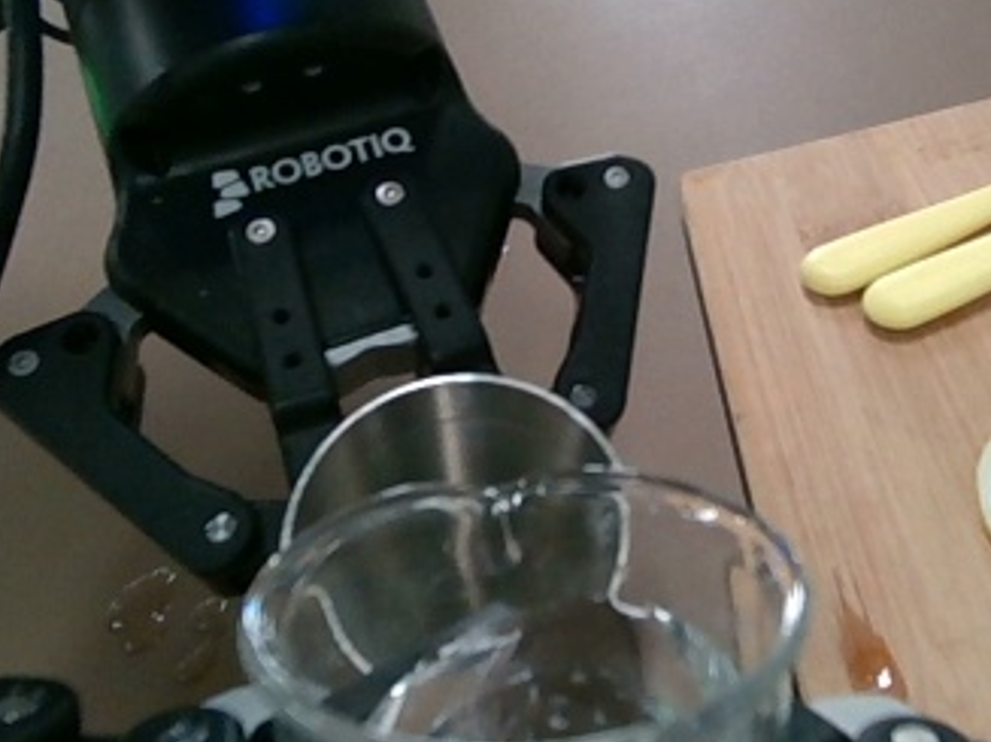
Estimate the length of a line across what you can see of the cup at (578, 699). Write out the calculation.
Physical size ~ 5.0 cm
Endpoints: (268, 699), (789, 699)
Size in pixels = 789 - 268 = 521 px
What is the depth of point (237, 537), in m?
0.19
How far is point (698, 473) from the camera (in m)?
0.33
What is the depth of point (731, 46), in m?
0.53
